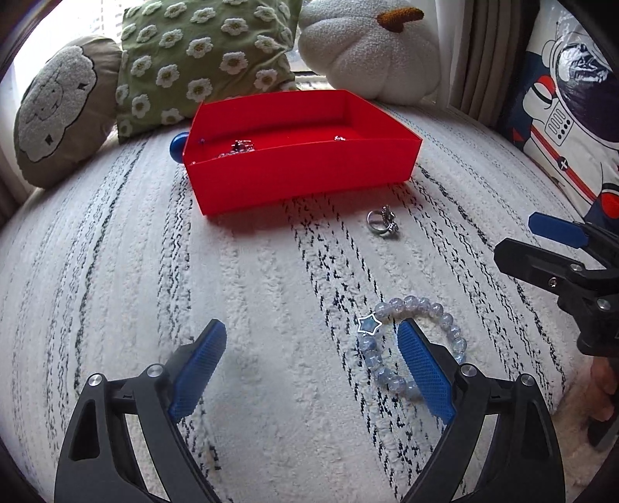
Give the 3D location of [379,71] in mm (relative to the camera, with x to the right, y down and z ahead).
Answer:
(135, -355, 337)

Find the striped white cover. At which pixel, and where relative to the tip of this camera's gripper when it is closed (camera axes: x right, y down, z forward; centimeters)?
[252, 279], offset (-3.7, -2.0, 2.3)

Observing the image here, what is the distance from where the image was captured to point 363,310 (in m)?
0.141

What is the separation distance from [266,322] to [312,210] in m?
0.101

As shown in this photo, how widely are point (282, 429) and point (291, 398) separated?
0.061ft

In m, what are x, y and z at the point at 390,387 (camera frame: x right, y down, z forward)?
(0.043, 0.069, 0.107)

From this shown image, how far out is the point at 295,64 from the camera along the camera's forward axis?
0.484 metres

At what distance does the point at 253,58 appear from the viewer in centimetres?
29.5

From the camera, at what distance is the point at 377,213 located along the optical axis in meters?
0.191

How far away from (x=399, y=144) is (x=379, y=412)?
199mm

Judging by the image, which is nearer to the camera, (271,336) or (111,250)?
(271,336)

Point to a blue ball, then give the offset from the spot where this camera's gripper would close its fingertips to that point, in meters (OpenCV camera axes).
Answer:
(177, 147), offset (-0.131, -0.144, 0.064)

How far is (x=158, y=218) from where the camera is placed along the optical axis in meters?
0.189

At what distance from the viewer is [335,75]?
37.5 cm

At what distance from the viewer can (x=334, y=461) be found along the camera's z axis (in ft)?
0.286

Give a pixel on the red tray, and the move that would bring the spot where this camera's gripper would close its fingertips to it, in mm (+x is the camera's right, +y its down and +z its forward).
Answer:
(302, 182), offset (-5, -95, 56)

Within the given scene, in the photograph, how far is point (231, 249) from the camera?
0.168 m

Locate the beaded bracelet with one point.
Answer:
(396, 385)

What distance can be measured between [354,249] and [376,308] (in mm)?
50

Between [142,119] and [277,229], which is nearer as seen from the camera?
[277,229]

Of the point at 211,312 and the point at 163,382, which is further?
the point at 211,312

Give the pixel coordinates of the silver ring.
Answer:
[382,221]
